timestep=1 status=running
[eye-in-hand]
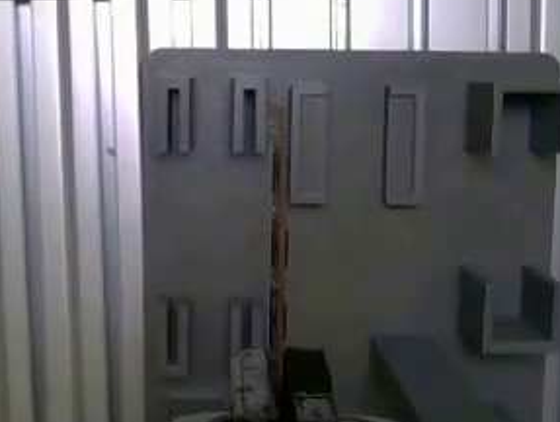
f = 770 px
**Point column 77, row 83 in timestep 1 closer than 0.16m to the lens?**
No

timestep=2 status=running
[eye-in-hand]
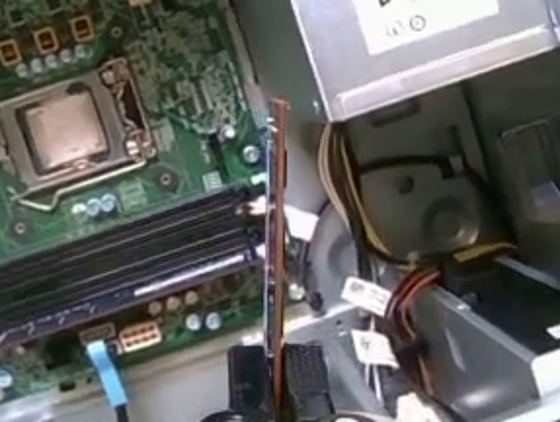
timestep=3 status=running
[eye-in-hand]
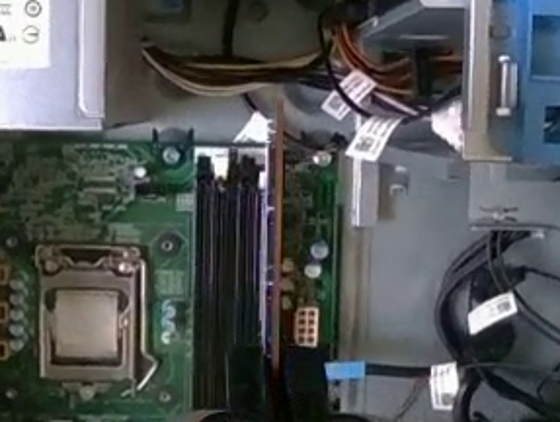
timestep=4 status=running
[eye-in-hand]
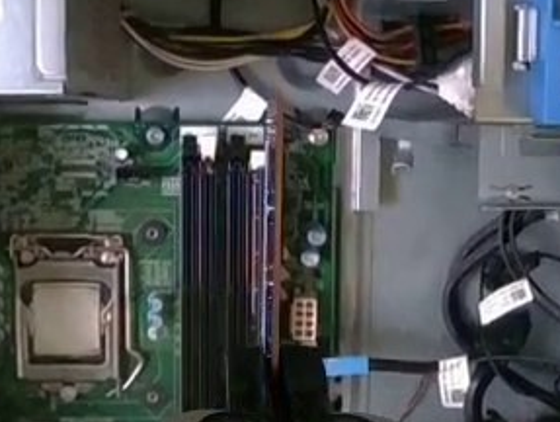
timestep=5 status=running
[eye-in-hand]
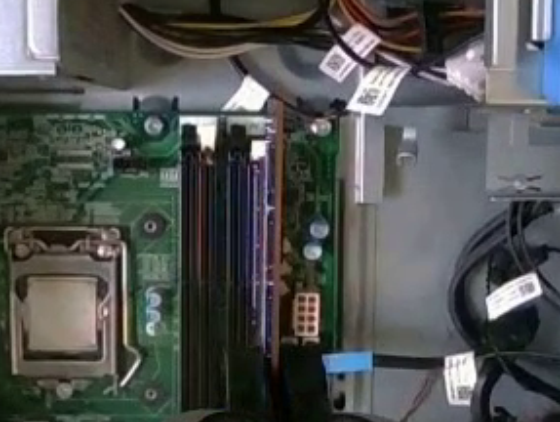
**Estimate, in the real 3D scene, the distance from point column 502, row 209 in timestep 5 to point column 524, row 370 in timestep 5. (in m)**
0.072m

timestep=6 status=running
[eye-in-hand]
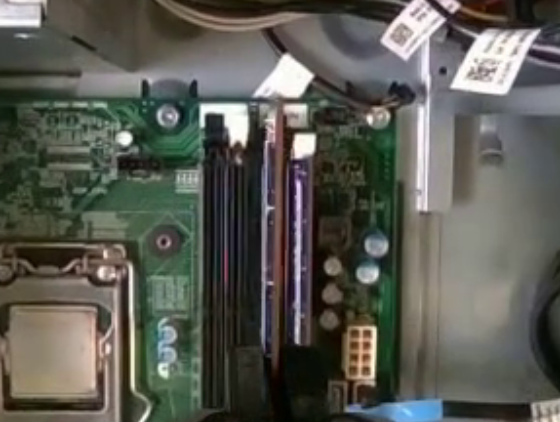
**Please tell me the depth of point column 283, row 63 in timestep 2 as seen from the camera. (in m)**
0.290m

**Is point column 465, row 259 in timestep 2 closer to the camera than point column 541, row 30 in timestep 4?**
No

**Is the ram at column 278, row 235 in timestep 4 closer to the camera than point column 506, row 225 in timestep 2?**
Yes

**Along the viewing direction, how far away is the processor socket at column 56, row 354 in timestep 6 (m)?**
0.264m

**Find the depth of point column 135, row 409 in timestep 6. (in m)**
0.273m

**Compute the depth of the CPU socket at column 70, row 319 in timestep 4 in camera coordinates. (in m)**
0.340m

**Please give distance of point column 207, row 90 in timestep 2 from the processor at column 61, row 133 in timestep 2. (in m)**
0.074m

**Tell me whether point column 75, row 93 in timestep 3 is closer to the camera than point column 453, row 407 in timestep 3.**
Yes

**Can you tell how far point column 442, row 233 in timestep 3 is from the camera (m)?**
0.401m

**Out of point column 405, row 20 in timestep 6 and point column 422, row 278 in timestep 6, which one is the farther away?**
Point column 422, row 278 in timestep 6

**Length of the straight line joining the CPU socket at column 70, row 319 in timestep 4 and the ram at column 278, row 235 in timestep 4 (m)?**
0.099m

